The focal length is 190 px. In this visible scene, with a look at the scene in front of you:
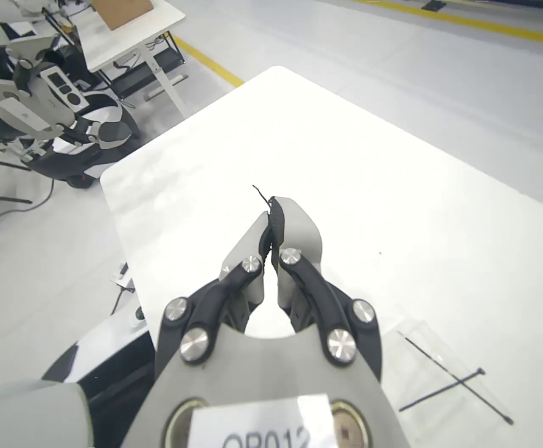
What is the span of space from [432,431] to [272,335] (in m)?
0.205

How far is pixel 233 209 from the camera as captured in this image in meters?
0.370

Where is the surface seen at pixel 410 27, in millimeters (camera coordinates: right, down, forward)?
(930, -1348, 1393)

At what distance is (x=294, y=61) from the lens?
1542 mm

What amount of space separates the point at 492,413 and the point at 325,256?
0.247 meters

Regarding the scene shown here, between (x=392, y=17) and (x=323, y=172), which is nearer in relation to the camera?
(x=323, y=172)

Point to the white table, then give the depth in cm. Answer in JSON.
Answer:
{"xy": [382, 191], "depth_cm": 32.8}

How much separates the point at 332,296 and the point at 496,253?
1.112 ft

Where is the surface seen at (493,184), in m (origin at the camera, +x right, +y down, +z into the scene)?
(0.330, -0.040, 0.298)

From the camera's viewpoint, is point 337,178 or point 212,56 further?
point 212,56

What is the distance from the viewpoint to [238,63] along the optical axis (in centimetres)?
168.7

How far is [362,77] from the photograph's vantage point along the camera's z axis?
1.313m

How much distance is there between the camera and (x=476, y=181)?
30.5cm

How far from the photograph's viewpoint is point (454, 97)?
1.098 metres

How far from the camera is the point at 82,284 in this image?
3.351 ft

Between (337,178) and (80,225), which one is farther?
(80,225)

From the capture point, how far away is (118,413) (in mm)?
421

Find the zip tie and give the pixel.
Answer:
(259, 193)

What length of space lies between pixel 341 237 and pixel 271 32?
7.354ft

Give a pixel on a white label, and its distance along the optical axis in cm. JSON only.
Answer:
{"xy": [263, 420], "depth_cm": 4.4}
